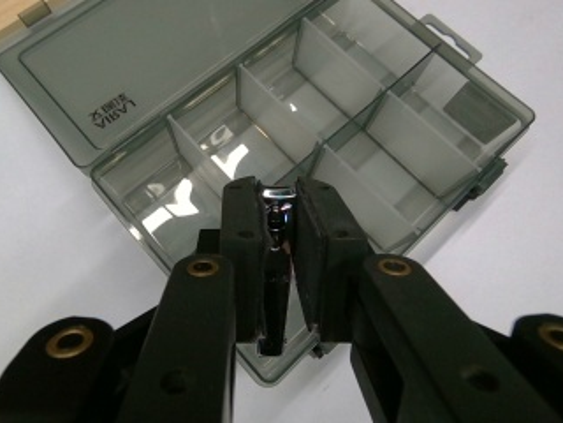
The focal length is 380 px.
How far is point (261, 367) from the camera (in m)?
0.158
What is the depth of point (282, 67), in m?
0.248
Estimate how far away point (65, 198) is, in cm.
21.9
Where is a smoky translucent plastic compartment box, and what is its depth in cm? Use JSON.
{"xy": [340, 101], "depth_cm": 23.6}
